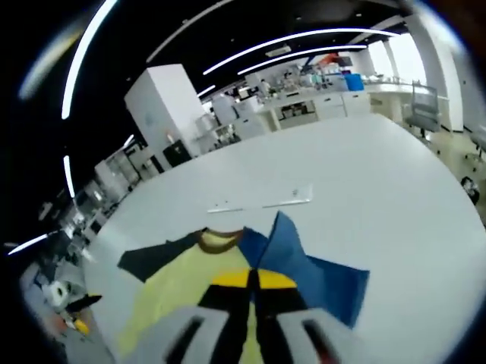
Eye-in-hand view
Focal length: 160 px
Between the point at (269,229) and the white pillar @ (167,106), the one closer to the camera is the point at (269,229).
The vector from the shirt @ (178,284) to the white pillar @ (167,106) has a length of 2.89 m.
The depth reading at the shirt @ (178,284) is 0.27 m.
